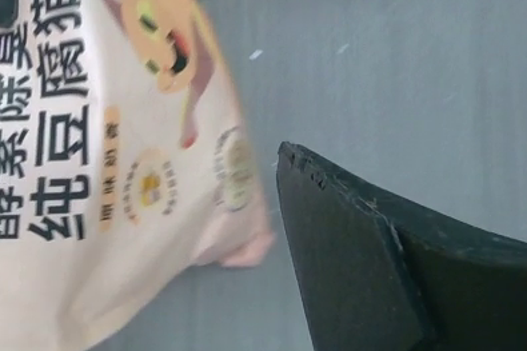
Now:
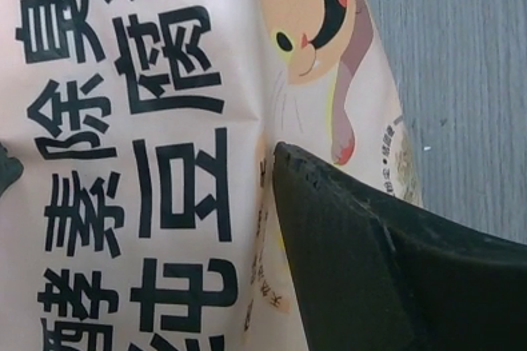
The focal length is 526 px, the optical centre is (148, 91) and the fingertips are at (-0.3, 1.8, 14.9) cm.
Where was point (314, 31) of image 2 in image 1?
[170, 64]
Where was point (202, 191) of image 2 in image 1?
[73, 139]
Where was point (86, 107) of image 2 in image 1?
[17, 92]
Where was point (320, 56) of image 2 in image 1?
[177, 79]
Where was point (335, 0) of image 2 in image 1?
[180, 48]
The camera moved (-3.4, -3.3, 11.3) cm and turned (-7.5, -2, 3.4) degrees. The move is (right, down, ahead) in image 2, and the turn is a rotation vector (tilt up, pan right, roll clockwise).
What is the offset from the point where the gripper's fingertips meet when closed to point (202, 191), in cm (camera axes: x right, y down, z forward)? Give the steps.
Same point in image 1: (73, 139)
Lens distortion: small
Corrected for the turn = (73, 139) rotated by (7.5, 2, -3.4) degrees = (93, 74)
Shift in y = 74 - 191 = -117 px
Pixels from centre = 74 - 91 = -17 px
Depth = (focal length · move down - pixels from centre · move ahead) / shift = (526 · (-3.3) - (-17) · 11.3) / (-117) = (-1735.8 - (-192.1)) / (-117) = -1543.7 / (-117) = 13.2 cm
Right of the camera = (x - centre x) · depth / focal length = (202 - 148) · 13.2 / 526 = 1.4 cm
Down from the camera = (y - centre y) · depth / focal length = (191 - 91) · 13.2 / 526 = 2.5 cm
From the fingertips = (right, down, depth) - fingertips = (1.4, 2.5, 13.2) - (-0.3, 1.8, 14.9) = (1.7, 0.7, -1.7) cm
If I closed now, would that point be between the fingertips? yes
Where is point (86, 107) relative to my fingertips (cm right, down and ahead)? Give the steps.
Same point in image 1: (17, 92)
Lens distortion: small
Corrected for the turn = (17, 92) rotated by (7.5, 2, -3.4) degrees = (34, 30)
Shift in y = 30 - 107 = -77 px
Pixels from centre = 30 - 91 = -61 px
Depth = (focal length · move down - pixels from centre · move ahead) / shift = (526 · (-3.3) - (-61) · 11.3) / (-77) = (-1735.8 - (-689.3)) / (-77) = -1046.5 / (-77) = 13.6 cm
Right of the camera = (x - centre x) · depth / focal length = (86 - 148) · 13.6 / 526 = -1.6 cm
Down from the camera = (y - centre y) · depth / focal length = (107 - 91) · 13.6 / 526 = 0.4 cm
From the fingertips = (right, down, depth) - fingertips = (-1.6, 0.4, 13.6) - (-0.3, 1.8, 14.9) = (-1.3, -1.4, -1.3) cm
If I closed now, would that point be between the fingertips? no
